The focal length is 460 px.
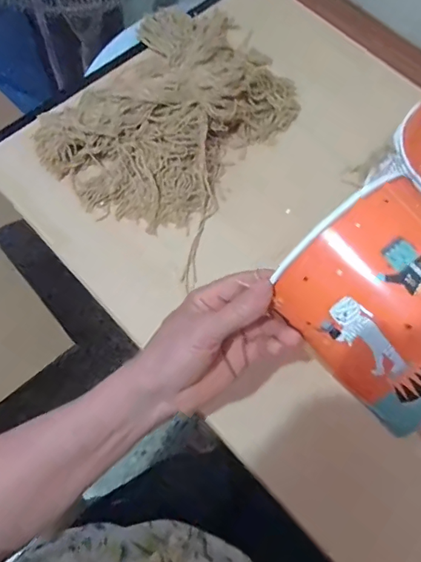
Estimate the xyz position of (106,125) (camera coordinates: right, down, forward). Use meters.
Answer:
(-0.144, -0.214, 0.622)

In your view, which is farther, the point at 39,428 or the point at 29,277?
the point at 29,277

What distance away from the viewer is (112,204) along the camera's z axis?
2.010 feet

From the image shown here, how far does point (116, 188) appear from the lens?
611mm

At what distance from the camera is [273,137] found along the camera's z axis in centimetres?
66.6

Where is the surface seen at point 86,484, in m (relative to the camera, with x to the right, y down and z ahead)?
(-0.099, 0.159, 0.381)

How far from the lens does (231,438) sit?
544 mm

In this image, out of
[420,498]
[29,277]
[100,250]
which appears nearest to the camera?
[420,498]

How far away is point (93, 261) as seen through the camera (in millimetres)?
608

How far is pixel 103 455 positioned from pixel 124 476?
0.921 feet

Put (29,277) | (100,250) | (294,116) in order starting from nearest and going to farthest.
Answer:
(100,250) → (294,116) → (29,277)

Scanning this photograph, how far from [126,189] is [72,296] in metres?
0.303

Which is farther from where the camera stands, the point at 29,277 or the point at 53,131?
the point at 29,277

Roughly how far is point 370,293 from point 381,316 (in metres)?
0.016

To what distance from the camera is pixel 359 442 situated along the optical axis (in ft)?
1.787

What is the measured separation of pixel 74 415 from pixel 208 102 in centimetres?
43.6

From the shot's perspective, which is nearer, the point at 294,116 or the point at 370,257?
the point at 370,257

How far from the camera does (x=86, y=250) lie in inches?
24.02

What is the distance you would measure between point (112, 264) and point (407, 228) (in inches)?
15.43

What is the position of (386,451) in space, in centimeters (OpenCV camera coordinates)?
(19.5, 18.7, 53.5)

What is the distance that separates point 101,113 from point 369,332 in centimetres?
48.4

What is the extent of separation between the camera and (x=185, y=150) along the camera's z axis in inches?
24.40

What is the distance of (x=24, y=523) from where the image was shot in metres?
0.370
